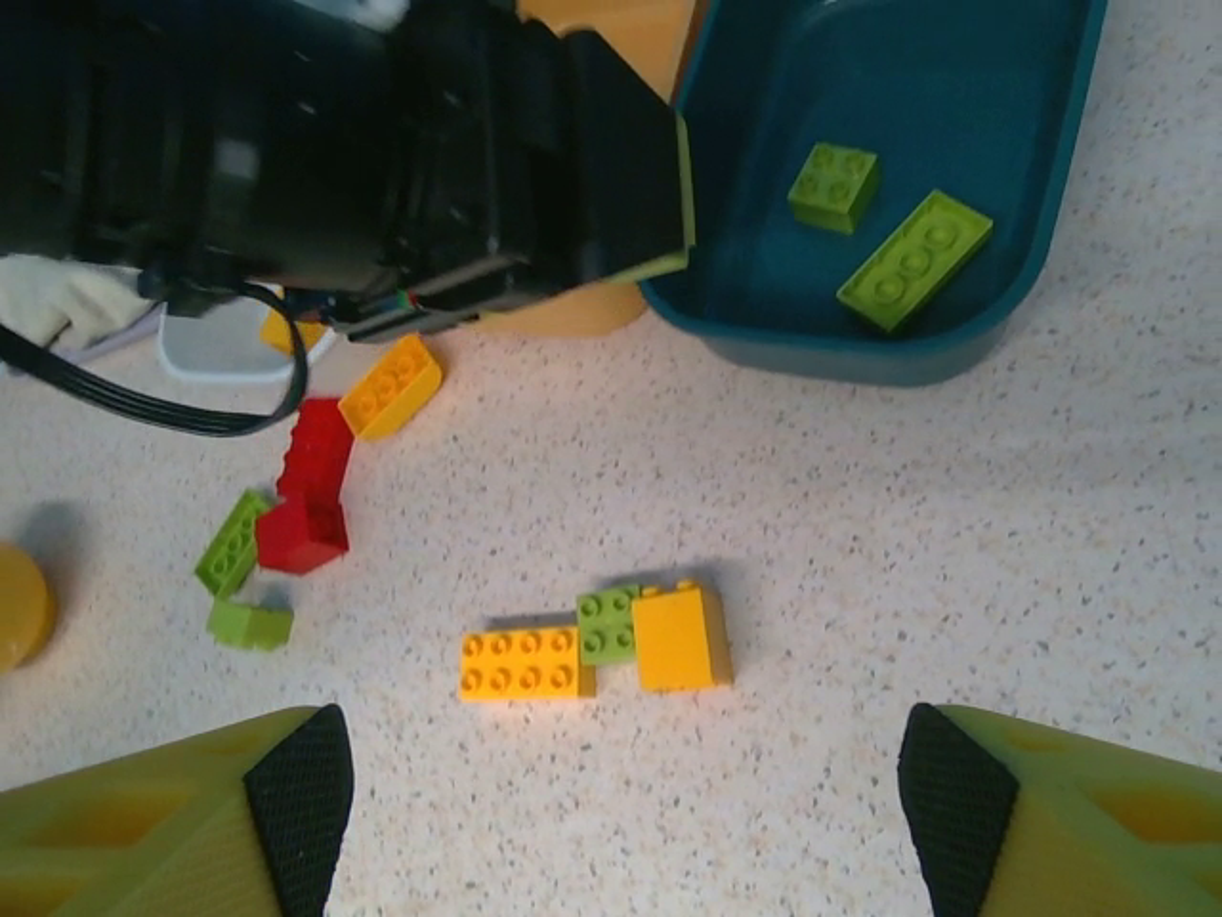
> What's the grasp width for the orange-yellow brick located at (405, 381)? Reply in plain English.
Roughly 3.6cm.
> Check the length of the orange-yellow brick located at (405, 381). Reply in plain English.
Probably 6.4cm.
